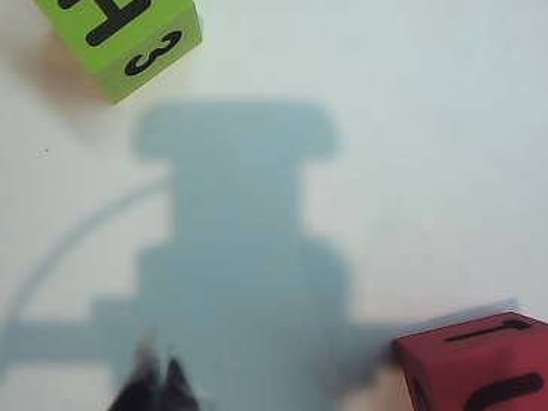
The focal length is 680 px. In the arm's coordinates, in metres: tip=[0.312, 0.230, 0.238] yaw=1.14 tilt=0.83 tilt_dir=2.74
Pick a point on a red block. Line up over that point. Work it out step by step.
Red block: at (499, 402)
Where the gripper would land: (222, 326)
Offset right in the image ≈ 0.097 m
Offset up in the image ≈ -0.022 m
Image right, in the arm's axes = (cos(yaw), sin(yaw)) = (cos(1.14), sin(1.14)) = (0.418, 0.909)
Image up, in the arm's axes = (-sin(yaw), cos(yaw)) = (-0.909, 0.418)
Move = offset right * image right + offset up * image up = 0.097 * (0.418, 0.909) + (-0.022) * (-0.909, 0.418) = (0.061, 0.079) m
Target = tip + move = (0.312, 0.230) + (0.061, 0.079) = (0.373, 0.309) m
Length of the move = sqrt(0.061^2 + 0.079^2) = 0.100 m
Lined up before the move (within 0.02 m)? 0.100 >= 0.02, so no
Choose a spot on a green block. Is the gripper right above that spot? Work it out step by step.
Green block: at (121, 12)
Where the gripper would land: (222, 326)
Offset right in the image ≈ -0.041 m
Offset up in the image ≈ 0.121 m
Image right, in the arm's axes = (cos(yaw), sin(yaw)) = (cos(1.14), sin(1.14)) = (0.418, 0.909)
Image up, in the arm's axes = (-sin(yaw), cos(yaw)) = (-0.909, 0.418)
Move = offset right * image right + offset up * image up = -0.041 * (0.418, 0.909) + 0.121 * (-0.909, 0.418) = (-0.127, 0.013) m
Target = tip + move = (0.312, 0.230) + (-0.127, 0.013) = (0.185, 0.243) m
Length of the move = sqrt((-0.127)^2 + 0.013^2) = 0.128 m
Lined up (within 0.02 m)? 0.128 >= 0.02, so no
